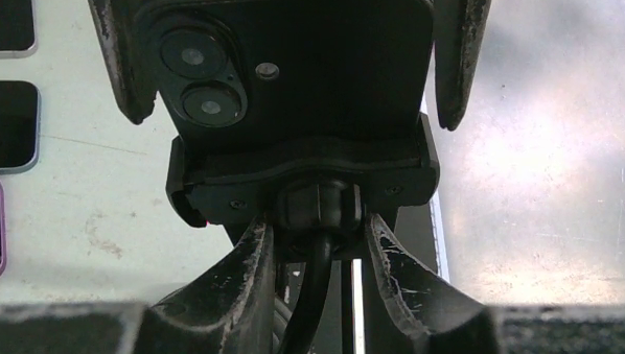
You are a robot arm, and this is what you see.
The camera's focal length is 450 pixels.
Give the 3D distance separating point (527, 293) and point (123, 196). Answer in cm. around 31.8 cm
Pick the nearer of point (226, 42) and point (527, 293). point (226, 42)
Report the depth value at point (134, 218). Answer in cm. around 30.9 cm
